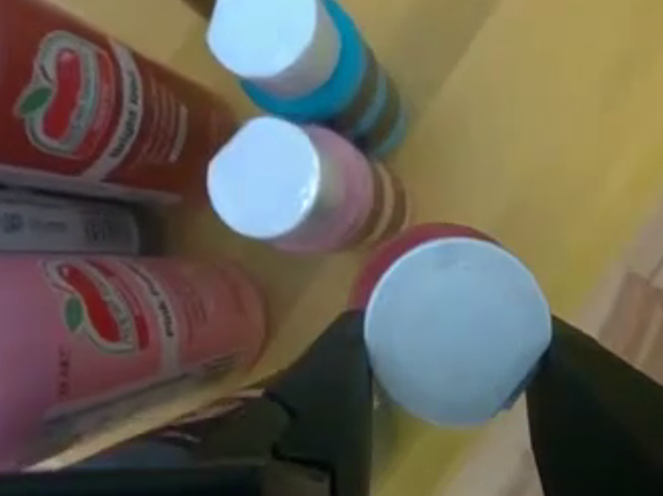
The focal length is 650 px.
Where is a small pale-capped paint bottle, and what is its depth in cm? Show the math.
Location: (451, 328)
Edge pixels: (396, 405), (497, 243)
Apparent size = sqrt((497 - 396)^2 + (405 - 243)^2) = 191 px
Physical size: about 2.7 cm
Distance = focal length * physical size / apparent size = 650 * 2.7 / 191 = 9.2 cm
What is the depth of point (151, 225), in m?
0.24
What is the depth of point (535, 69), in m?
0.23
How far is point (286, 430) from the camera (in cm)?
6.5
